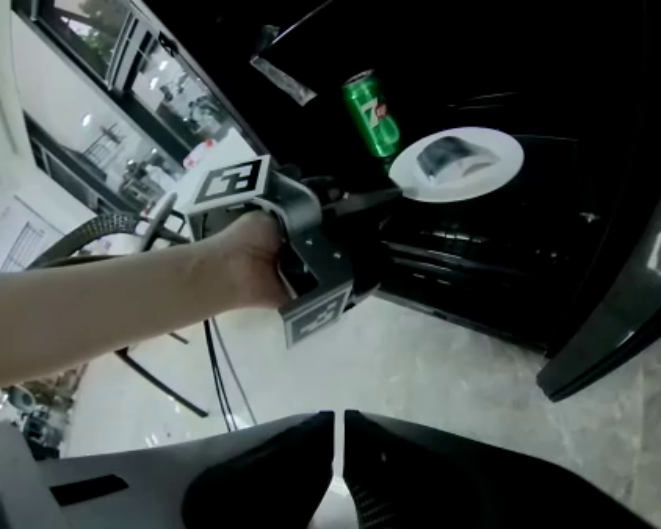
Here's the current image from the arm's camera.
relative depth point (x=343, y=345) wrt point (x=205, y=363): -22.5 centimeters
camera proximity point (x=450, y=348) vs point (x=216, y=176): Point (x=216, y=176)
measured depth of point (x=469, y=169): 22.5 centimeters
